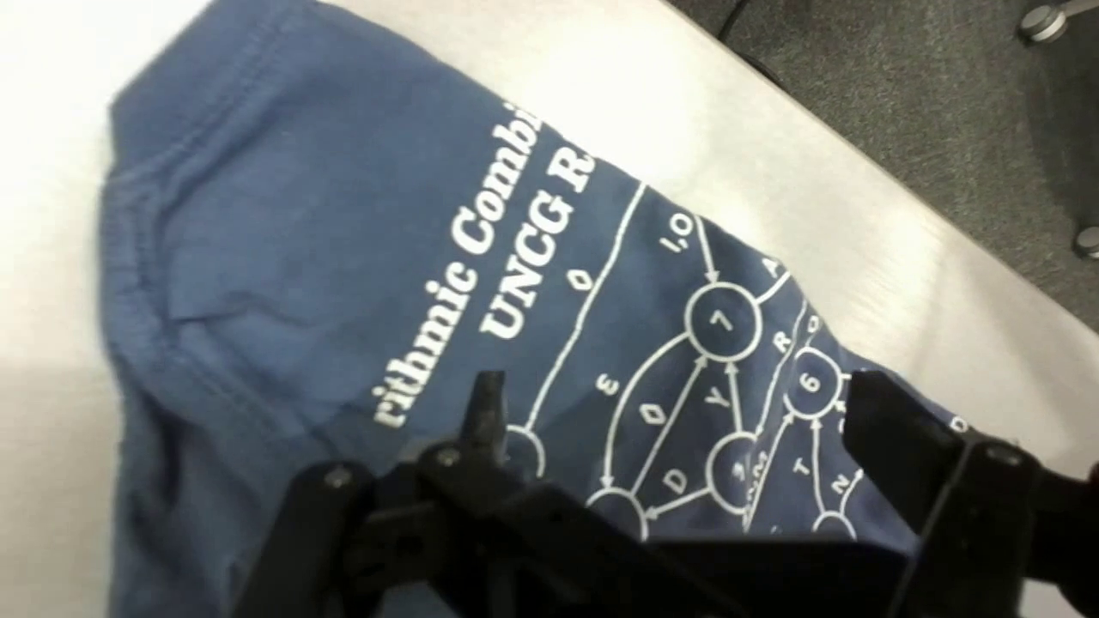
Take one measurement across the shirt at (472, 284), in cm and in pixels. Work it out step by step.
Real size ≈ 20.7 cm
Edge pixels: (101, 319), (773, 257)
Size in pixels = √((773 − 101)² + (319 − 257)²) = 675 px
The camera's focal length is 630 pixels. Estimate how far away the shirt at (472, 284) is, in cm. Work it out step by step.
Depth = focal length × real size ÷ size in pixels = 630 × 20.7 ÷ 675 = 19.3 cm
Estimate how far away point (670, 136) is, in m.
0.237
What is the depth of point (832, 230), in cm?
26.4
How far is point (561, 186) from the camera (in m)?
0.209
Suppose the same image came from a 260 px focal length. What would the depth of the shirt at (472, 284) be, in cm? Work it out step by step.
Depth = focal length × real size ÷ size in pixels = 260 × 20.7 ÷ 675 = 8.0 cm
